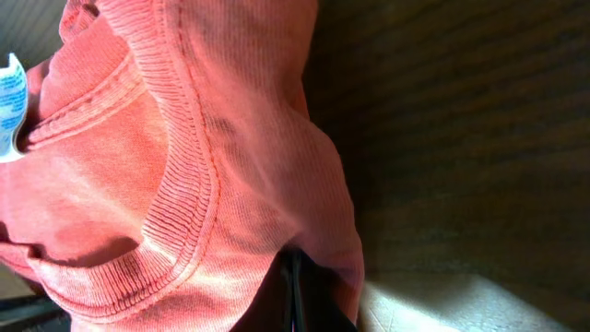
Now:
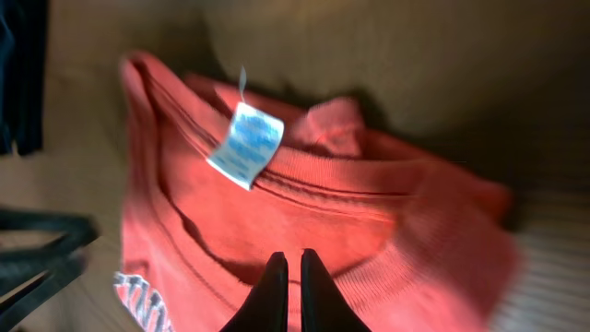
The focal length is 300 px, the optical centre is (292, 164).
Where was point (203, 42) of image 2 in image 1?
out of view
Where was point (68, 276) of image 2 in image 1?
out of view
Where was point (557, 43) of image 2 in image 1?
out of view
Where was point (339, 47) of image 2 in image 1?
out of view
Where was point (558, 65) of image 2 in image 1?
out of view
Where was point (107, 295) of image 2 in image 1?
out of view
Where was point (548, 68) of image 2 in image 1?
out of view
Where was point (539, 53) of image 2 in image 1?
out of view
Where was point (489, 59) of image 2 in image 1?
out of view
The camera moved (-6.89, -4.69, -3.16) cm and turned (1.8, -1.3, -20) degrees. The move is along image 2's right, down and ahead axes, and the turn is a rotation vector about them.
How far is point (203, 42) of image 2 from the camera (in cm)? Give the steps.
Match in image 1: out of view, so can't triangulate
Depth ≈ 20.3 cm
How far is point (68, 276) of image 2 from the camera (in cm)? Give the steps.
Match in image 1: out of view, so can't triangulate
Depth ≈ 14.7 cm
